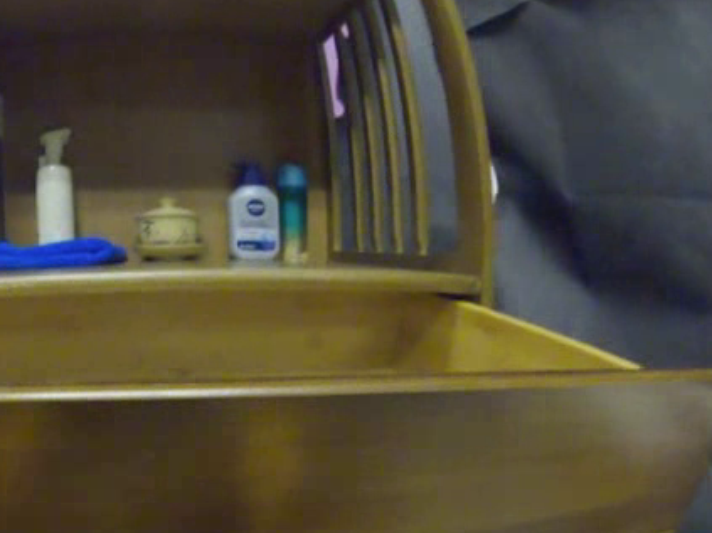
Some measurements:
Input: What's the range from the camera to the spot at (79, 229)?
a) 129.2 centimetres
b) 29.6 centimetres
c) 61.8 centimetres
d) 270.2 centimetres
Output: c
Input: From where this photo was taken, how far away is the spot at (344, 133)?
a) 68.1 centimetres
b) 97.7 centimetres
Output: a
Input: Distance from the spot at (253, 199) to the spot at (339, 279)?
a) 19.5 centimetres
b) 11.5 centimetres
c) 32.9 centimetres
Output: c
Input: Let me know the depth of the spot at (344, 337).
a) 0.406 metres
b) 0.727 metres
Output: a
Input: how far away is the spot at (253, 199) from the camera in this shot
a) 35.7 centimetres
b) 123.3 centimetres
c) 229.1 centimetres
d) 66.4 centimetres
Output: d
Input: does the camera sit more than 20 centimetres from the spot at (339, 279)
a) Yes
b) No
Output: a
